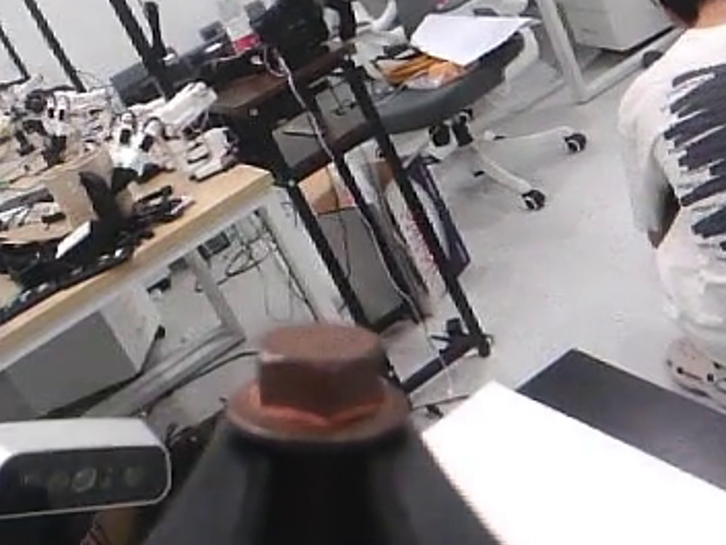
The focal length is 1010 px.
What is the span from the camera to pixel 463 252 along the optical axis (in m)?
2.946

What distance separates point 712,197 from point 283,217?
2.649ft

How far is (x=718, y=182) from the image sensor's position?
5.463 feet

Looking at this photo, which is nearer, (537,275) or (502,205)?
(537,275)

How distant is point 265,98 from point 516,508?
144.1 centimetres

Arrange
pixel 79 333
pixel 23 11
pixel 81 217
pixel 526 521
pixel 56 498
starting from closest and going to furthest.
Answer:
pixel 56 498 → pixel 526 521 → pixel 81 217 → pixel 79 333 → pixel 23 11

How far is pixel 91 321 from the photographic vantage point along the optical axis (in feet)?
10.341

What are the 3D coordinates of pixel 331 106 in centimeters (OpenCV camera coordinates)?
(-7.5, -39.0, 233.9)

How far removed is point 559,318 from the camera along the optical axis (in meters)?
2.502

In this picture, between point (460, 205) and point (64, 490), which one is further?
point (460, 205)

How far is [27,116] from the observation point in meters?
3.331

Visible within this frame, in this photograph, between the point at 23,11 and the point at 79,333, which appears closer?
the point at 79,333

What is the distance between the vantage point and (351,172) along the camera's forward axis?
2.610m

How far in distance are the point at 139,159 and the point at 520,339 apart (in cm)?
103.2

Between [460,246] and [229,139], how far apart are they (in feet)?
3.364

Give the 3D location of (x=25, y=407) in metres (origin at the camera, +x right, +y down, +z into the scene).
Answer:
(-1.136, 0.454, 3.385)

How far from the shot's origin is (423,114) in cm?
297.7

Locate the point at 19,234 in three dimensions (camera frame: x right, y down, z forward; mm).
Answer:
(-787, -87, 2276)

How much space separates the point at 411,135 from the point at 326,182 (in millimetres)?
494

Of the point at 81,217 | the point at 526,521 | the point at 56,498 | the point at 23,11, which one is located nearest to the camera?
the point at 56,498

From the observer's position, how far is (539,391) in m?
0.958

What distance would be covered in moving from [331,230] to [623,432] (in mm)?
1844

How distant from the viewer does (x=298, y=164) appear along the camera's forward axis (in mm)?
2195
